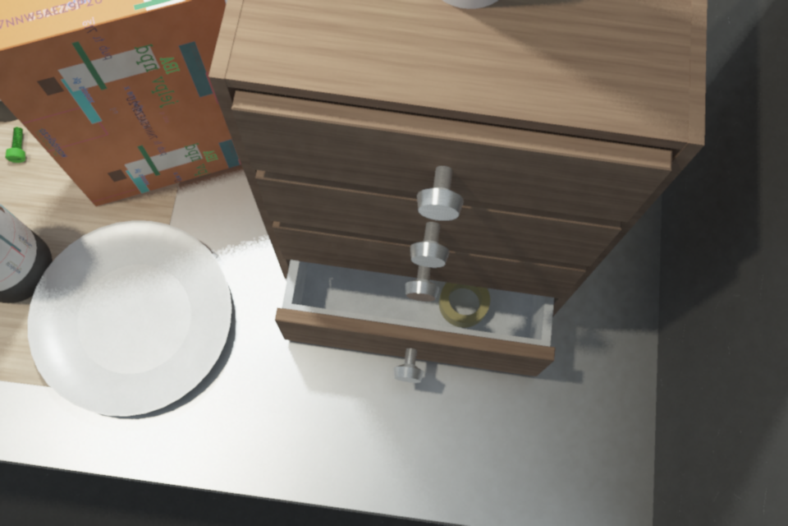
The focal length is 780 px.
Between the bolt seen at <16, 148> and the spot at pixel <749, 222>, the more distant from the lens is the bolt seen at <16, 148>.
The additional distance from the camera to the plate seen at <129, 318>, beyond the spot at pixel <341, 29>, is 325 mm.
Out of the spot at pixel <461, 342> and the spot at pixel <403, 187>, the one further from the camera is the spot at pixel <461, 342>.
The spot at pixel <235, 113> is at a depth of 440 mm.
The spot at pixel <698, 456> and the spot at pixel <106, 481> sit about 1146 mm from each other.
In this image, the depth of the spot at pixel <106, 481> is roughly 1444 mm.
